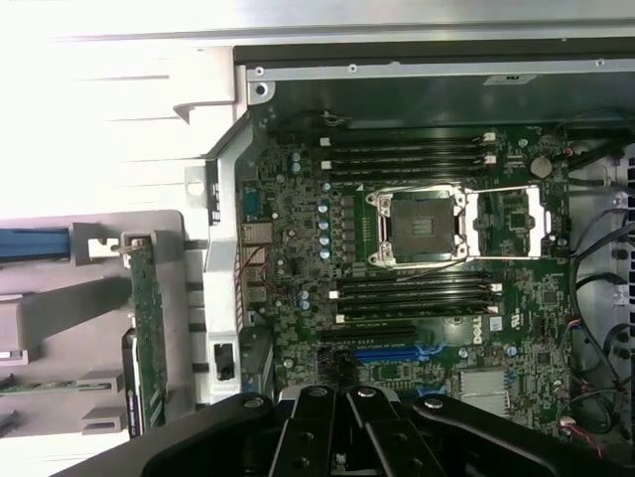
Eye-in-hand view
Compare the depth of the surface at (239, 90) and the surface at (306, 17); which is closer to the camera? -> the surface at (239, 90)
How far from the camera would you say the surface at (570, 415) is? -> 37.2 cm
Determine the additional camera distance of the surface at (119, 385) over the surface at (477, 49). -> 14.2 cm
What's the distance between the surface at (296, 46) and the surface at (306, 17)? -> 19.5 cm
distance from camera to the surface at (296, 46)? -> 20.6 cm
